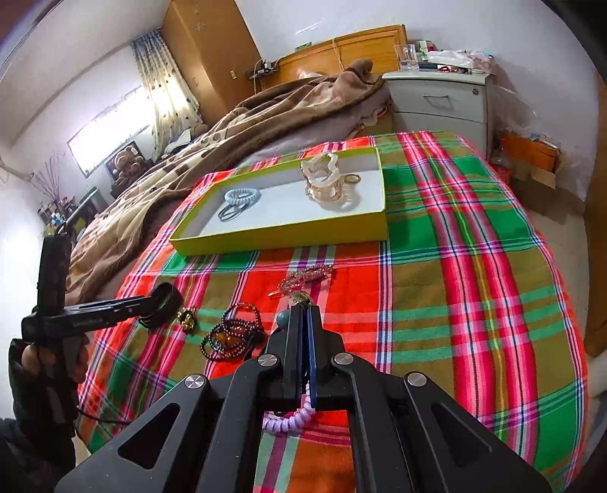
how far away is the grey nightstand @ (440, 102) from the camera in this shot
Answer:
22.6 inches
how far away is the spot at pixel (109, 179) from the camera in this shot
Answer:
70.4 inches
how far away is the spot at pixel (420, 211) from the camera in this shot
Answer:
8.4 inches
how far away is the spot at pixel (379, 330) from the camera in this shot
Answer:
5.9 inches
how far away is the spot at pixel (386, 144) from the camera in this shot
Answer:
13.3 inches
